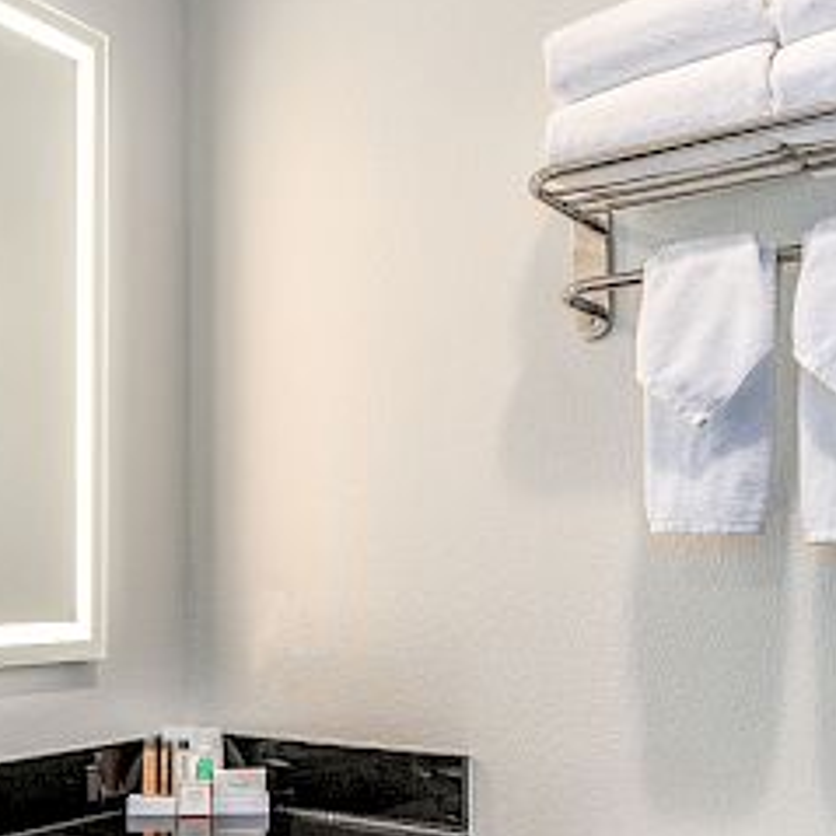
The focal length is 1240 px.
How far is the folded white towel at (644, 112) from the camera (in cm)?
141.6
